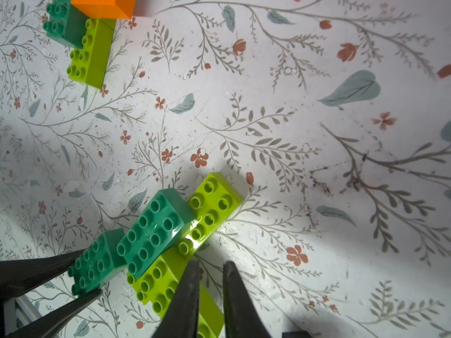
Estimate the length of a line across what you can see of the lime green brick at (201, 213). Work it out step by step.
Physical span ~ 2.9 cm
Edge pixels: (188, 201), (216, 228)
Span in pixels = sqrt((216 - 188)**2 + (228 - 201)**2) = 39 px
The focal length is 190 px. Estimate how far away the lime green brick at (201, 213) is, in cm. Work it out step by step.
Distance = focal length * physical span / span in pixels = 190 * 2.9 / 39 = 14.1 cm
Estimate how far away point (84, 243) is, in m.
0.233
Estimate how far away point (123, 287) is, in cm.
20.7
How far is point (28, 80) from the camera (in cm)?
28.5
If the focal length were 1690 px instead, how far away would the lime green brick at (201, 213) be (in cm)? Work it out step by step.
Distance = focal length * physical span / span in pixels = 1690 * 2.9 / 39 = 125.7 cm
